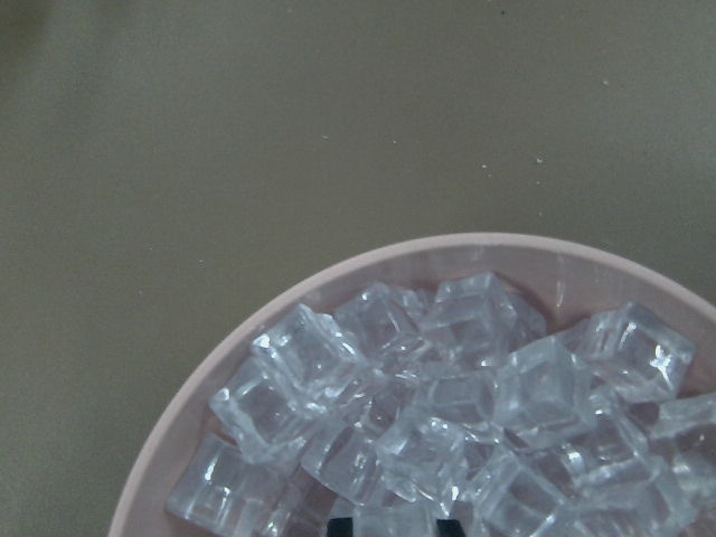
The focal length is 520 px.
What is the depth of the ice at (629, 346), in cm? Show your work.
Real span ~ 3.2 cm
Endpoints: (595, 316), (678, 389)
Apparent span = sqrt((678 - 595)**2 + (389 - 316)**2) = 111 px
Depth = focal length * real span / apparent span = 520 * 3.2 / 111 = 15.0 cm
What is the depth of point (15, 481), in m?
0.228
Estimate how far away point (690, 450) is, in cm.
15.4
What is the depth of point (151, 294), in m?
0.236
